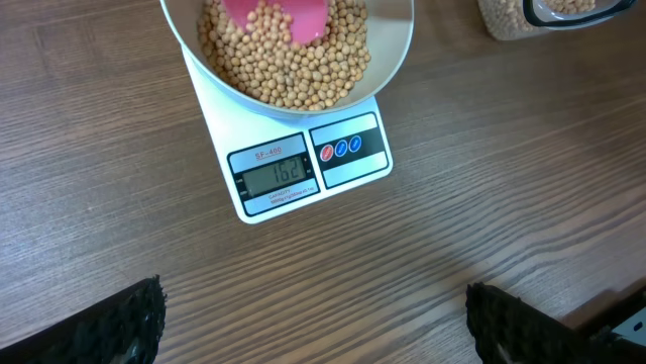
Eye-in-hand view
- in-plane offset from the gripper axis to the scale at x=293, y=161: 2.7 cm left, 3.7 cm down.
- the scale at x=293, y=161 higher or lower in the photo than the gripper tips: Higher.
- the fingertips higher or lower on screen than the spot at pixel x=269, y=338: Higher.
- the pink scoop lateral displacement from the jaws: 1.4 cm left.
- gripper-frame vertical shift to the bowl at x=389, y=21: 7.3 cm up.
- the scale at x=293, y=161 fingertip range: 19.9 cm.
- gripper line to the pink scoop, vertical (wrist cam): 6.6 cm up.
